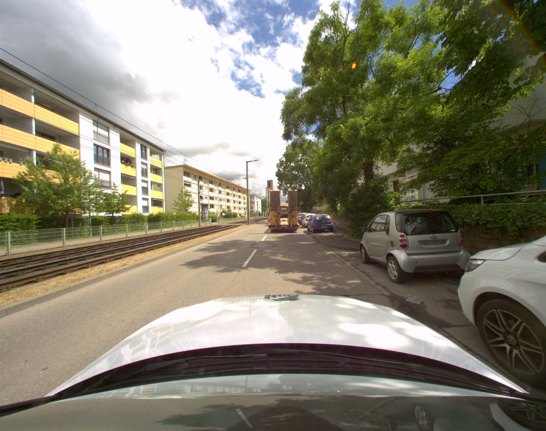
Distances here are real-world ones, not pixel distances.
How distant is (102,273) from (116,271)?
53 centimetres

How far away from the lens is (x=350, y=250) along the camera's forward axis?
8.56 m

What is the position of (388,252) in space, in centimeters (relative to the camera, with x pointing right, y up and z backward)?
(260, -81, -473)

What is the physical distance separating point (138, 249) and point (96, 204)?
40.7 feet

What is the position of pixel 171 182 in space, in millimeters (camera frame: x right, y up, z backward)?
(-25899, 8349, -55717)

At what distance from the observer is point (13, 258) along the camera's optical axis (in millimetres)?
9395

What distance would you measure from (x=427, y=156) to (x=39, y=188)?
24540 mm

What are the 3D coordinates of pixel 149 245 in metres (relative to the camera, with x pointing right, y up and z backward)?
(-7.64, -1.83, -13.57)

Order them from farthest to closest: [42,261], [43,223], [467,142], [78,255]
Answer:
[43,223] > [78,255] > [42,261] > [467,142]

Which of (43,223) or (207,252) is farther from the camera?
(43,223)

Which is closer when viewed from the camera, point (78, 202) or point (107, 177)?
point (78, 202)

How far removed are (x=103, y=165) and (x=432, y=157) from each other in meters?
32.4

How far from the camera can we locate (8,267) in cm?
797

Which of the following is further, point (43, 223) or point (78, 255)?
point (43, 223)

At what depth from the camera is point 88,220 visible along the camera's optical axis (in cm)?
2201

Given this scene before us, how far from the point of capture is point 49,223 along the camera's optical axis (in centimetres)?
1816

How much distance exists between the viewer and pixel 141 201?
109 ft

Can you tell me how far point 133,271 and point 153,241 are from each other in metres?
8.96

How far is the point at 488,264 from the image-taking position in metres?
2.13

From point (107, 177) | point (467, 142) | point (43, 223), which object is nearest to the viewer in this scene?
point (467, 142)

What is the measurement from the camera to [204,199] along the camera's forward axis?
66.4 m

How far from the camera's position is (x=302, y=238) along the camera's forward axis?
1323 centimetres

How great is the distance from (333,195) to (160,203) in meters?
36.9
